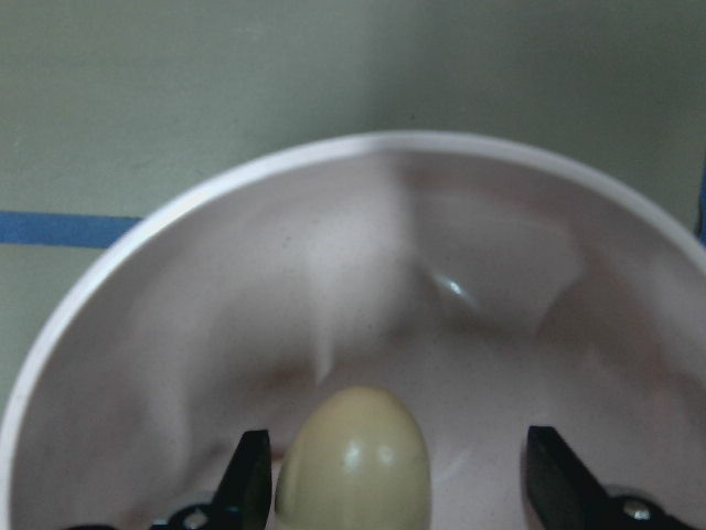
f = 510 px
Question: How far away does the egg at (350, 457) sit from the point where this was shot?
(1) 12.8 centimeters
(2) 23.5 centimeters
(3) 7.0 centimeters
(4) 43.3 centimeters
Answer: (1) 12.8 centimeters

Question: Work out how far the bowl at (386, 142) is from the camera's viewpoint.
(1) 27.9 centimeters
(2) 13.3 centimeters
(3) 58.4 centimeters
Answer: (2) 13.3 centimeters

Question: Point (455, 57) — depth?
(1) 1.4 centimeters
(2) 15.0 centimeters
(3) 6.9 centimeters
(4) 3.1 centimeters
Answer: (2) 15.0 centimeters

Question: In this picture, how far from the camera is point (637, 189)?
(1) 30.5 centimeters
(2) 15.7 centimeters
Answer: (2) 15.7 centimeters

